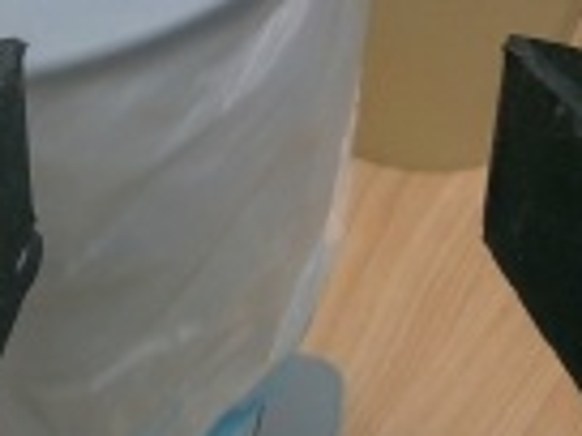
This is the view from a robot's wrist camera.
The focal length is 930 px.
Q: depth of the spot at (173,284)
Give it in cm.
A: About 15.2 cm
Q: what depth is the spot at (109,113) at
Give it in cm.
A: About 12.6 cm
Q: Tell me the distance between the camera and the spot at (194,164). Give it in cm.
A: About 14.0 cm
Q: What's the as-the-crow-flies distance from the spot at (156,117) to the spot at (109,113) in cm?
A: About 0.8 cm
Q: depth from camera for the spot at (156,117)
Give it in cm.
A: About 13.1 cm
